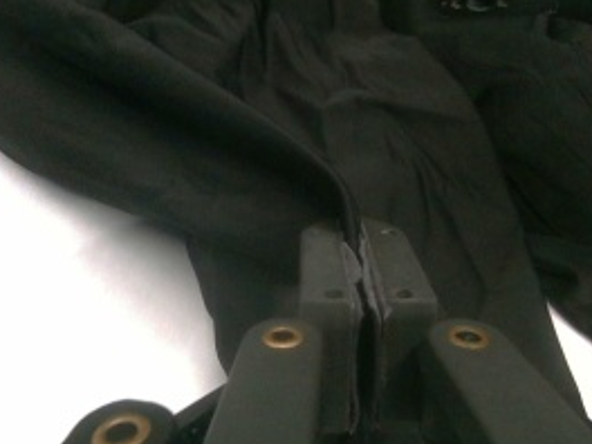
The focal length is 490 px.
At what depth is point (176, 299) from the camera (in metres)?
0.134

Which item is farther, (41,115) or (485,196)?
(485,196)

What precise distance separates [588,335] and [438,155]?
0.094m

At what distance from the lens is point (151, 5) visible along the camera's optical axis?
17.2 cm

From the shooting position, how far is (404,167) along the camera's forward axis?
0.576ft

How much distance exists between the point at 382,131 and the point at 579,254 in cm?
9.9

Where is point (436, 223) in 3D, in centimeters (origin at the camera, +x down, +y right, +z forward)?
(0.0, 4.9, 17.1)

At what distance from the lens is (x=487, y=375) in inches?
2.46

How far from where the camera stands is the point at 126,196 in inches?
4.93

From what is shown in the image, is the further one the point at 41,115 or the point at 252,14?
the point at 252,14

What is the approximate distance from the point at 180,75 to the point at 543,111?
0.187 meters

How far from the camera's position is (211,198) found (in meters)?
0.134

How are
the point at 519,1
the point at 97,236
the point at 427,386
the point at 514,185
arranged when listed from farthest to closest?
the point at 514,185, the point at 97,236, the point at 519,1, the point at 427,386

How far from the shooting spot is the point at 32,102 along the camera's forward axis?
12.9 cm

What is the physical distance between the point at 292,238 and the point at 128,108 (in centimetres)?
5.9

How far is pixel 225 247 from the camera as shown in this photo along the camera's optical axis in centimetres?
13.0

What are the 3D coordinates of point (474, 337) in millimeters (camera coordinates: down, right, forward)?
(17, 26, 72)

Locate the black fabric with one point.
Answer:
[274,176]
